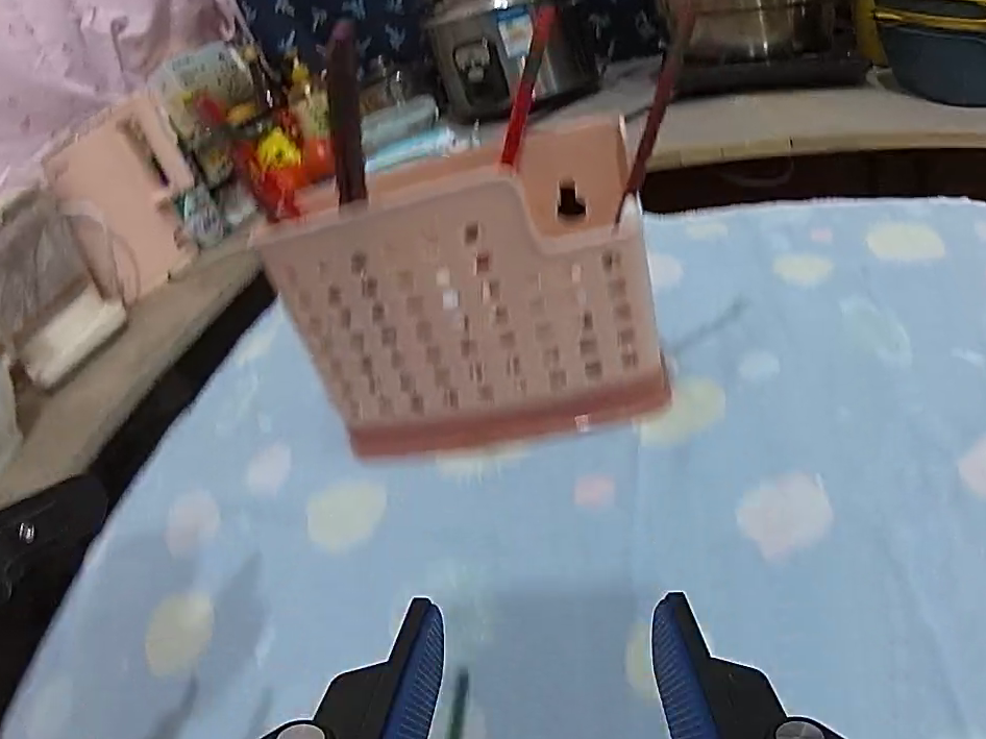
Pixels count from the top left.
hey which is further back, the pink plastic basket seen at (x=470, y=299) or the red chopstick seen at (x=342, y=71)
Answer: The pink plastic basket.
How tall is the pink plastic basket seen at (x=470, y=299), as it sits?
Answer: 139 millimeters.
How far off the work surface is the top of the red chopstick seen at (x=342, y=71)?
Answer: 212 millimeters.
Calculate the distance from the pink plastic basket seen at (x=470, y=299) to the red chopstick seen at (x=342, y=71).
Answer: 122 millimeters.
